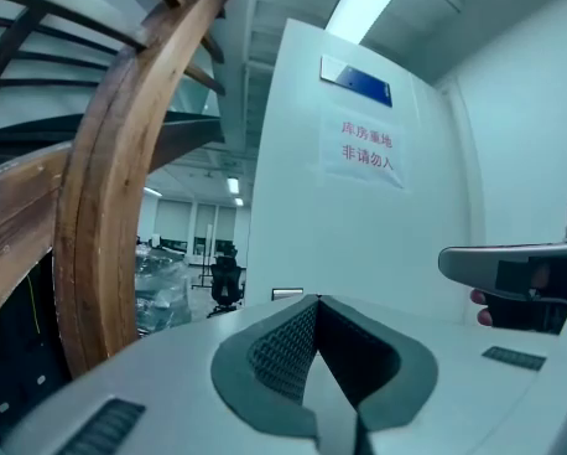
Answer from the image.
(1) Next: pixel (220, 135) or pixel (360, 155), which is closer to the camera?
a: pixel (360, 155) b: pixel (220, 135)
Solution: a
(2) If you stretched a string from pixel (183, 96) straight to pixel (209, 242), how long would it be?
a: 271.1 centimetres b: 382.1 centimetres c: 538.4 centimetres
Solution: a
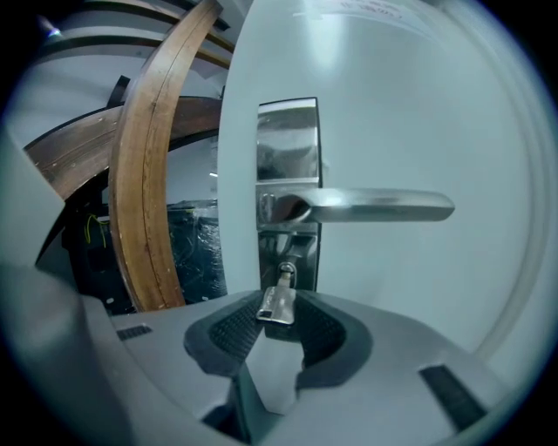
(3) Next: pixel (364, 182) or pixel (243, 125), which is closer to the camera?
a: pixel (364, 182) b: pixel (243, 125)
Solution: a
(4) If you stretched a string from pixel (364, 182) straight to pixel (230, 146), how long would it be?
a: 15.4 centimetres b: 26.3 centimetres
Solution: a
